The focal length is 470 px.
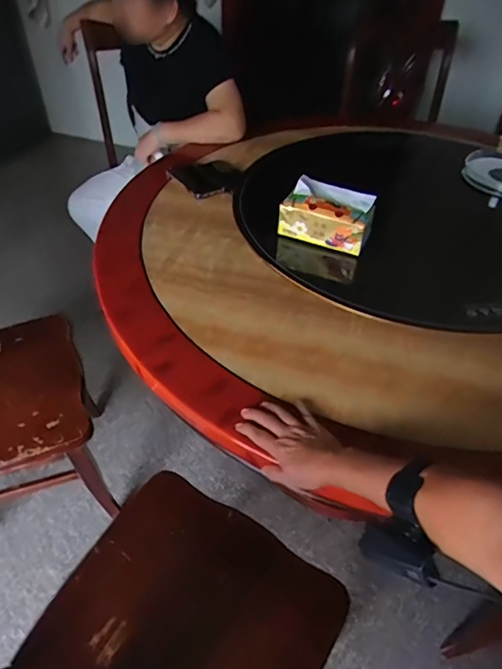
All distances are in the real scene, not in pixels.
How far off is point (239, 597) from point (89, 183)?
140.0cm

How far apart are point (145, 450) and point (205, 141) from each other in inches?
36.79

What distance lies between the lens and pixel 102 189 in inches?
64.12

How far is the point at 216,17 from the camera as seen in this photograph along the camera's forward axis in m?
2.348

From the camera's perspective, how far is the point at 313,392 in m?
0.674

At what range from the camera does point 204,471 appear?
1.418 meters

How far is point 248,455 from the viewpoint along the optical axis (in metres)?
0.618

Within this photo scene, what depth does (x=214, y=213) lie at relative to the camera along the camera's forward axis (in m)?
1.032

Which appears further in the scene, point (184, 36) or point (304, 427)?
point (184, 36)

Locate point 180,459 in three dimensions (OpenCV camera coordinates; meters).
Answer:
(-0.217, 0.388, 1.441)

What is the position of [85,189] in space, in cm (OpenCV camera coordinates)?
(-58.5, -51.0, 164.5)

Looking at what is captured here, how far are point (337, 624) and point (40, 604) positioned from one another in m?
0.755

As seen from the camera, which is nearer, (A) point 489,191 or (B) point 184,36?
(A) point 489,191

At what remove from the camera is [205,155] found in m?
1.216

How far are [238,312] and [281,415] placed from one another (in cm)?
23.2

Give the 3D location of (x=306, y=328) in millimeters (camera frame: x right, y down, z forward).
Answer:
(91, -10, 767)

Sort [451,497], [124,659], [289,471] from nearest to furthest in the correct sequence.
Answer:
[451,497] < [289,471] < [124,659]

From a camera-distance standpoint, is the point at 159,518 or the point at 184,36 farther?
the point at 184,36

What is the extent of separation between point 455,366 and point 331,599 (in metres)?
0.472

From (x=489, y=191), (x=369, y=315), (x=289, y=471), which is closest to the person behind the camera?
(x=289, y=471)

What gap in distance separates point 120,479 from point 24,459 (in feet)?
1.558

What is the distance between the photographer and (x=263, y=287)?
82.3 cm

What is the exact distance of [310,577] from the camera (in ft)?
2.780
